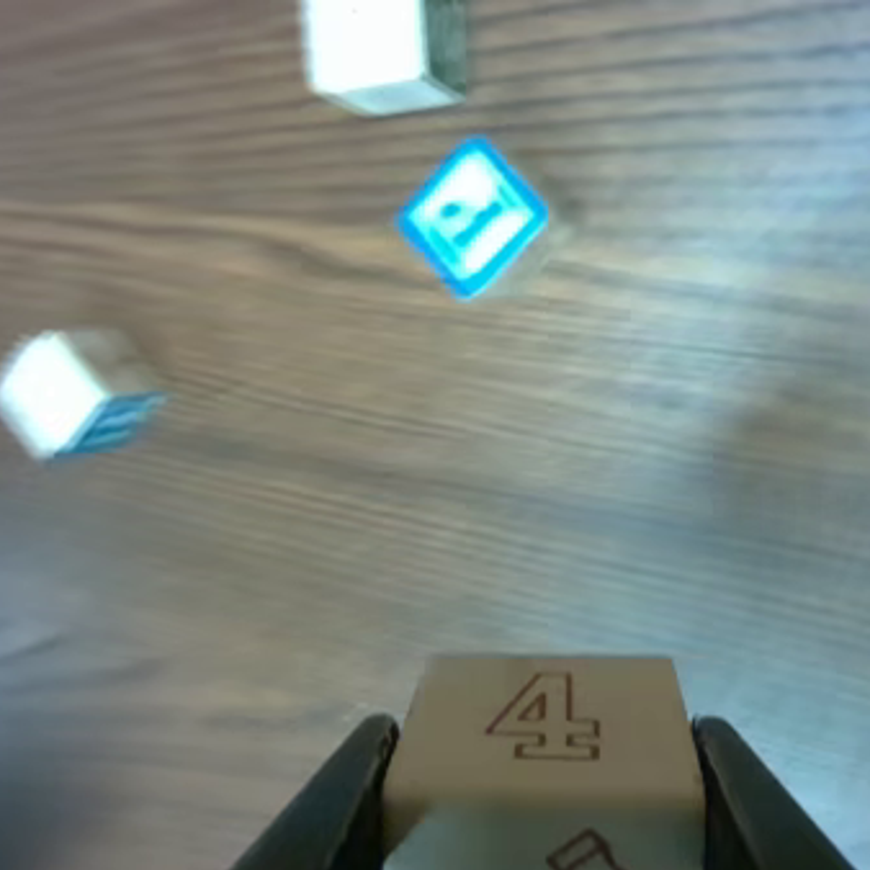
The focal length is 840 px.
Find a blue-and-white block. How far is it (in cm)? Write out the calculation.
Location: (75, 397)
Edge pixels: (19, 437), (129, 347)
Apparent span = √((129 - 19)² + (437 - 347)²) = 142 px
Real span ≈ 4.5 cm
Depth = focal length · real span / apparent span = 840 · 4.5 / 142 = 26.6 cm
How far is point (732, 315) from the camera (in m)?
0.226
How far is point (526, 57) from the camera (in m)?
0.232
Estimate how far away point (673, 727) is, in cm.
8.6
